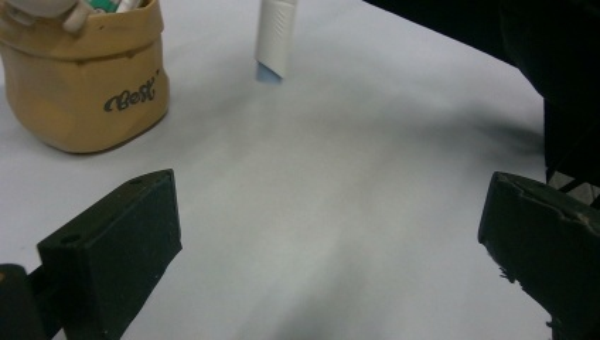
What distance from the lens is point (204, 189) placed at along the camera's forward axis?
18.1cm

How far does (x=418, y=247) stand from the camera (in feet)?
0.611

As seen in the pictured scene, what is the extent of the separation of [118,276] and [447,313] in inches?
6.33

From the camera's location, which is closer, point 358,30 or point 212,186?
point 212,186

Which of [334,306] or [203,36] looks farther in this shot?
[203,36]

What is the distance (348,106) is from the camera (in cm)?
27.5

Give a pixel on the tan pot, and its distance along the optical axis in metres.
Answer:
(85,85), 0.150 metres

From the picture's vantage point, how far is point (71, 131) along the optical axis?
0.530 feet

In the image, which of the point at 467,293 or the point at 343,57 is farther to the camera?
the point at 343,57

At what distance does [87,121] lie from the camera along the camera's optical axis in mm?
160

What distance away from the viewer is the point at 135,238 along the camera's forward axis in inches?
2.71

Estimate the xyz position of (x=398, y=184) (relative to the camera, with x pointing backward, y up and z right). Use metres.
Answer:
(-0.220, -0.010, 0.071)

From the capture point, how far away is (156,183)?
78 mm

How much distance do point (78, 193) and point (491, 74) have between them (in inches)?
18.05

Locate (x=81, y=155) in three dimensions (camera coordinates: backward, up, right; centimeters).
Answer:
(-17.9, 0.9, -12.8)

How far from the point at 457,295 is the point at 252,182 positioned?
0.135 meters

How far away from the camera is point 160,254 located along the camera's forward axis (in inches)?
3.11

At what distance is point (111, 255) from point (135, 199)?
0.014 m
